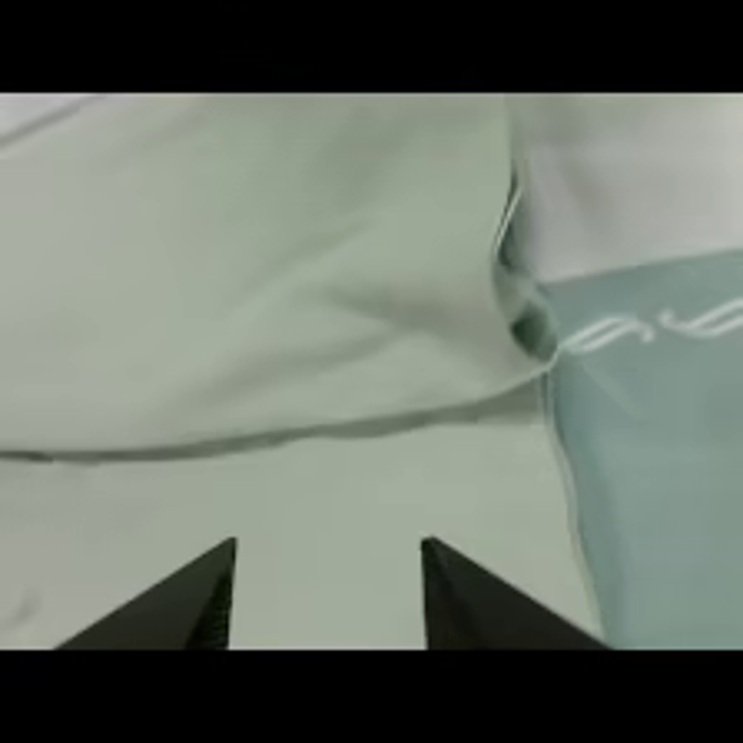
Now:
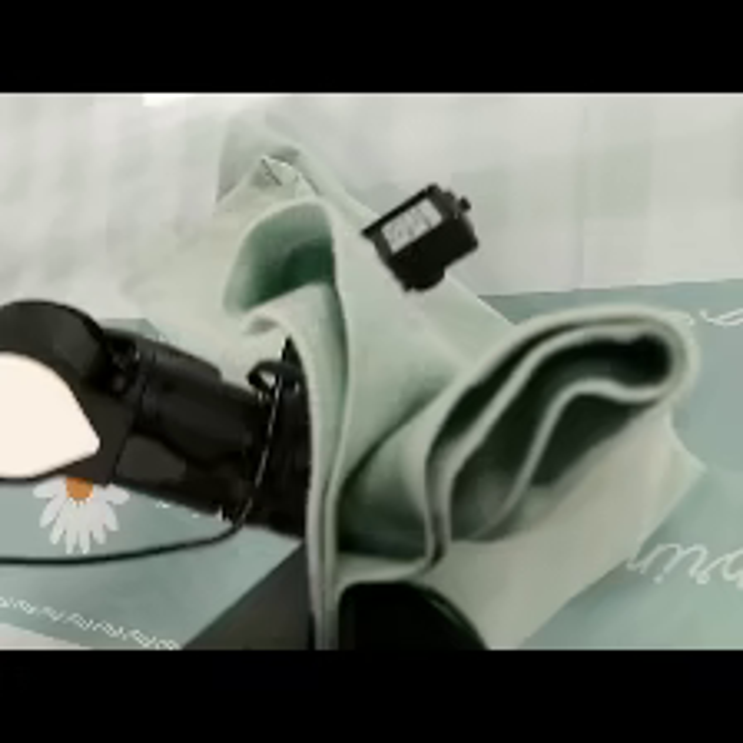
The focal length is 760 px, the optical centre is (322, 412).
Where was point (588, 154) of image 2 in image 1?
[187, 182]
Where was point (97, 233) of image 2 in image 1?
out of view
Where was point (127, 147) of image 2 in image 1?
out of view
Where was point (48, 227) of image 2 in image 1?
out of view
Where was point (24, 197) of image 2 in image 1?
out of view
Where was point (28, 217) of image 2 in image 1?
out of view
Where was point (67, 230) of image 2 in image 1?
out of view
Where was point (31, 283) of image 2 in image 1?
out of view
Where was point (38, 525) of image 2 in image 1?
out of view
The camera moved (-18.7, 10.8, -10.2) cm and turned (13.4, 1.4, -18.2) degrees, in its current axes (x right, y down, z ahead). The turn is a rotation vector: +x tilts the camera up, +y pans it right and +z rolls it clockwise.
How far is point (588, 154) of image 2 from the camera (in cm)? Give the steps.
In image 1: (187, 182)
Lens distortion: small
With the camera's turn undone = (187, 182) rotated by (-13.4, -1.4, 18.2) degrees = (223, 331)
Shift in x = 223 - 588 = -365 px
Pixels from centre = 223 - 322 = -99 px
Depth = (focal length * move right - pixels from centre * move ahead) / shift = (760 * (-18.7) - (-99) * (-10.2)) / (-365) = (-14212 - 1009.8) / (-365) = -15221.8 / (-365) = 41.7 cm
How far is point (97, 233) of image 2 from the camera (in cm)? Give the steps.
In image 1: out of view, so can't triangulate
Depth: about 64.5 cm
